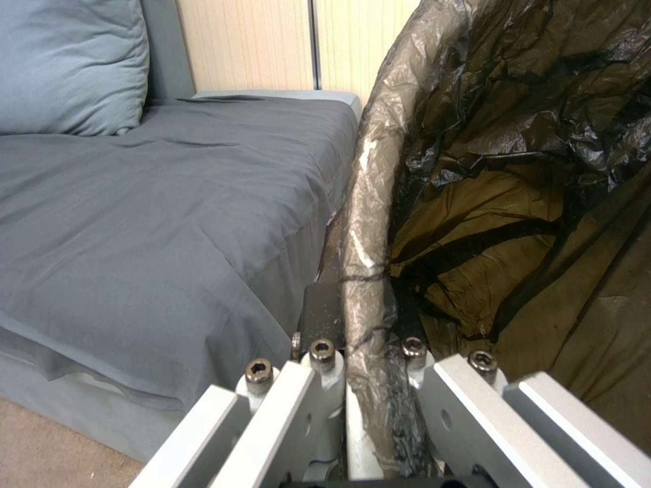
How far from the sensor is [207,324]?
357 millimetres

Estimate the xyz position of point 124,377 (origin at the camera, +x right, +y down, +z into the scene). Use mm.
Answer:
(-226, 110, 375)

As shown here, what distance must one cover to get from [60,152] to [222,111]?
1.220 ft

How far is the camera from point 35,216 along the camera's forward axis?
52.5cm

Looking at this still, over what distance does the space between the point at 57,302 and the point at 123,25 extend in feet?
2.397

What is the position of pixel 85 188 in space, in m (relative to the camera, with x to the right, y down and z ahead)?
(-0.424, -0.079, 0.587)

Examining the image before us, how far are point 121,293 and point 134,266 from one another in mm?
36

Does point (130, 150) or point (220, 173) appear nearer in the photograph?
point (220, 173)

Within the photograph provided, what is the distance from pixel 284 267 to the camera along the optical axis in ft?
1.604

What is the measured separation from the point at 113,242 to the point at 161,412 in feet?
0.600

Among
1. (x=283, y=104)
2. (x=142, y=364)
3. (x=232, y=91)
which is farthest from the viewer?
(x=232, y=91)

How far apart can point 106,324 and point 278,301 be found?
0.202 metres

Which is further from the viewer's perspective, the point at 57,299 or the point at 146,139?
the point at 146,139

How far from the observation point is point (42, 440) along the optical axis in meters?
0.614

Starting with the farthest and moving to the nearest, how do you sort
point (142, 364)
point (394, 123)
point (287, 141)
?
1. point (287, 141)
2. point (142, 364)
3. point (394, 123)

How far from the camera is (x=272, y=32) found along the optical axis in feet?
3.198

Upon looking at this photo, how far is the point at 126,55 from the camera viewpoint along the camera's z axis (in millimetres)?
877

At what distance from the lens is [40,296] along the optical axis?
39.0 centimetres

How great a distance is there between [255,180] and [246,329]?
23.7cm

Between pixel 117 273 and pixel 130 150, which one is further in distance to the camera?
pixel 130 150

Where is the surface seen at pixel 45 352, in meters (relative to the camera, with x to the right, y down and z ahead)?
(-0.334, 0.094, 0.397)

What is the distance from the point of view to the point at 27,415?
2.153 feet

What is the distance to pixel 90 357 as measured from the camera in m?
0.376
